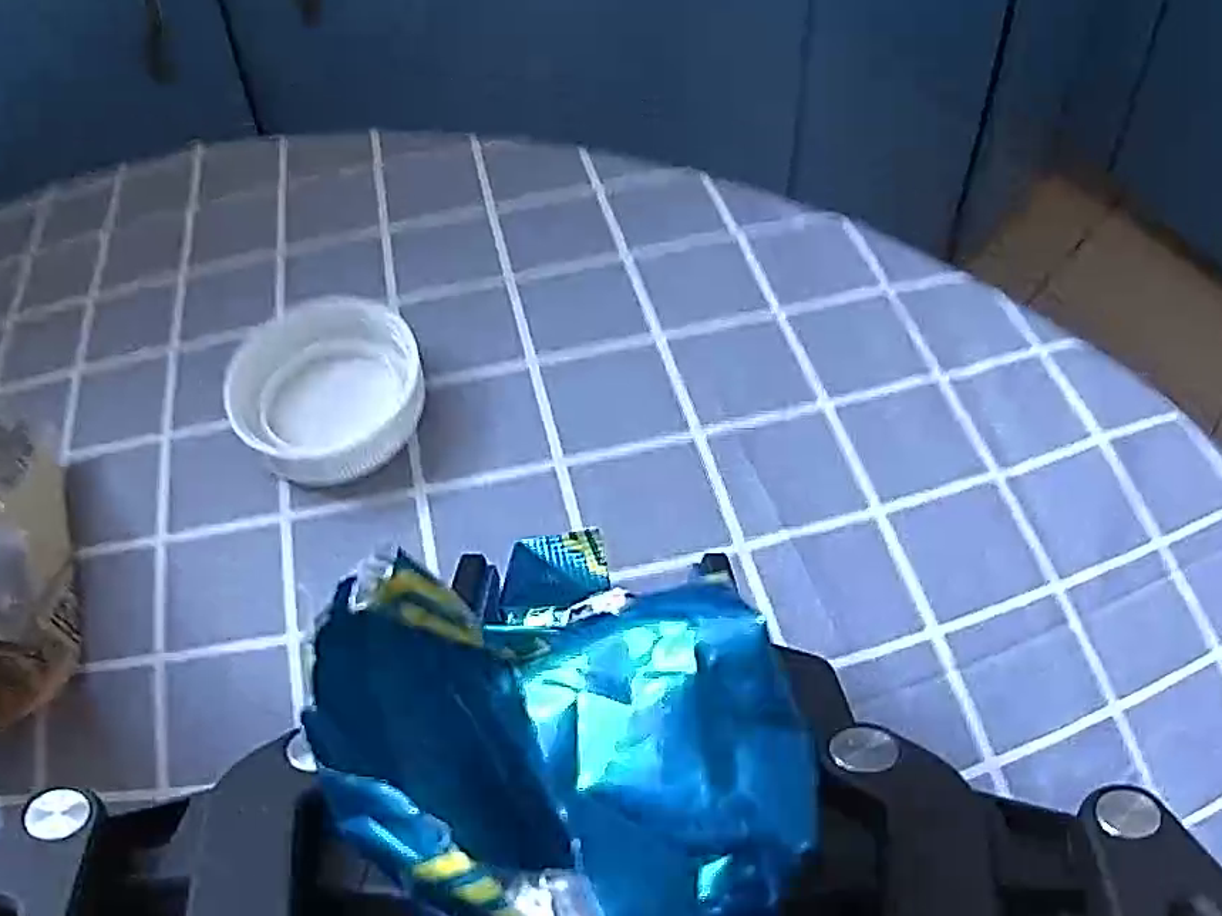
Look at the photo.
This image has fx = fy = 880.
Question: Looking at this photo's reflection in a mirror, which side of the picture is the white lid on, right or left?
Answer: right

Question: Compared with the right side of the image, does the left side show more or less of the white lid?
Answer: more

